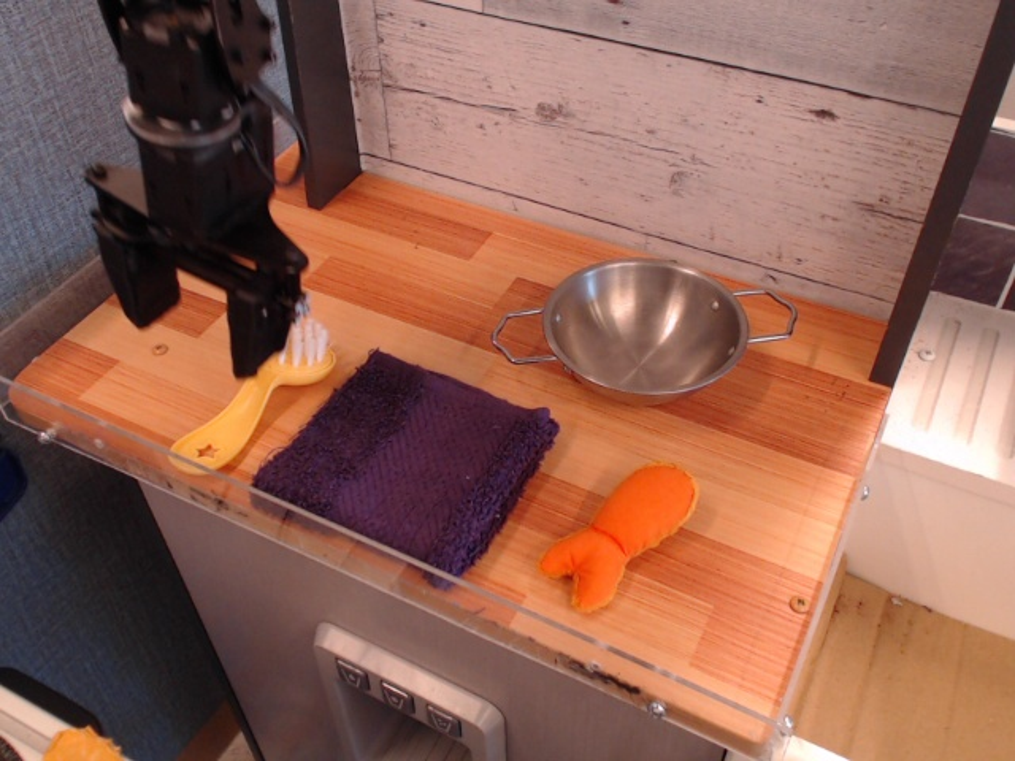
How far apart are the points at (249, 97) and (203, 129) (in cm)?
3.1
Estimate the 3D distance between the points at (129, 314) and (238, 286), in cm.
7.0
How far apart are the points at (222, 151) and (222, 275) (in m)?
0.05
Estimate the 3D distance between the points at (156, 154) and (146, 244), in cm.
5.5
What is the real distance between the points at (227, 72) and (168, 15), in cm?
2.6
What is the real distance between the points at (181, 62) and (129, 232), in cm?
9.5
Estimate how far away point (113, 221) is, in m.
0.39
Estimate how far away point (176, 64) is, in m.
0.32
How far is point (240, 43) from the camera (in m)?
0.33
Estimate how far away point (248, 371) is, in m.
0.40
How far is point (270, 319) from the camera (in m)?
0.38
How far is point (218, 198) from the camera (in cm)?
36.3
